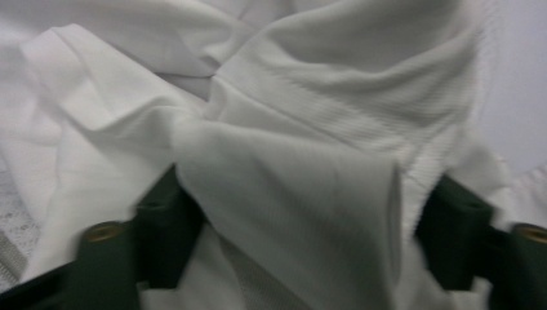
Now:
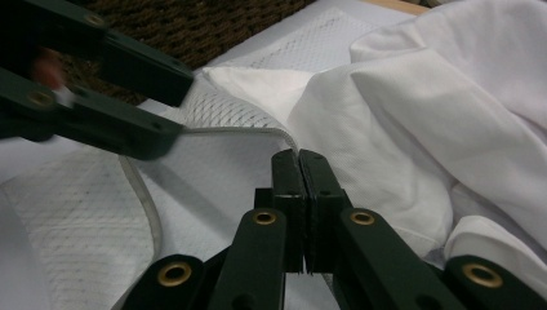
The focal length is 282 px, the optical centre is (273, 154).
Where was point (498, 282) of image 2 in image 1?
on the gripper
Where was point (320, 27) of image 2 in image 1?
out of view
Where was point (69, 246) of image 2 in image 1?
out of view
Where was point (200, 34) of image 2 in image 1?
out of view
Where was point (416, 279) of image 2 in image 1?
on the gripper
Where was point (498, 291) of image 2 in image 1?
on the gripper
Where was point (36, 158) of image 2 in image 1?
out of view
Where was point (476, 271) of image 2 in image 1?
on the gripper
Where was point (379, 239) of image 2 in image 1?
on the gripper
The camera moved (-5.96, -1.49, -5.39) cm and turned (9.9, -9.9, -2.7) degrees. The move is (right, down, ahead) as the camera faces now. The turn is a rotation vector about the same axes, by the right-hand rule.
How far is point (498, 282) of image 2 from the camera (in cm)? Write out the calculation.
Match in image 1: it moves with the camera, so can't triangulate
Estimated depth: about 5.2 cm
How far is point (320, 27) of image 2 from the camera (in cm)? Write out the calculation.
Match in image 1: out of view, so can't triangulate
Estimated depth: about 33.9 cm
